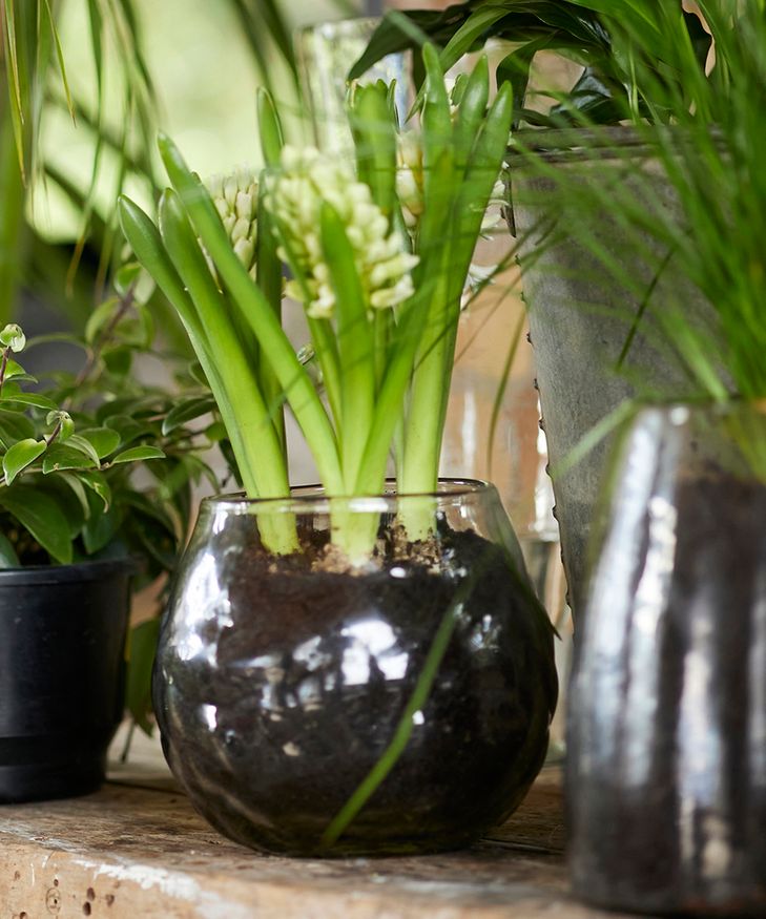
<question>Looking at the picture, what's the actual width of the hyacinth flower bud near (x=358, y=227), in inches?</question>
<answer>1.8 inches.</answer>
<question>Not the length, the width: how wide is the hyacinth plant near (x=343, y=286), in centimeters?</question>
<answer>13.7 centimeters.</answer>
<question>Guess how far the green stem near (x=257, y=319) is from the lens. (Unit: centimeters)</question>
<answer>77.3 centimeters.</answer>
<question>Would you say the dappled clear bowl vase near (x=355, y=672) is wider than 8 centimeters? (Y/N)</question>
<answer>Y.</answer>
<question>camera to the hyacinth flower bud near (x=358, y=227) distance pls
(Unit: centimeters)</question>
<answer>72.8 centimeters.</answer>
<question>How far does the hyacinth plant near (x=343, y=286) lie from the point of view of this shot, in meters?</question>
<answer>0.729 meters.</answer>
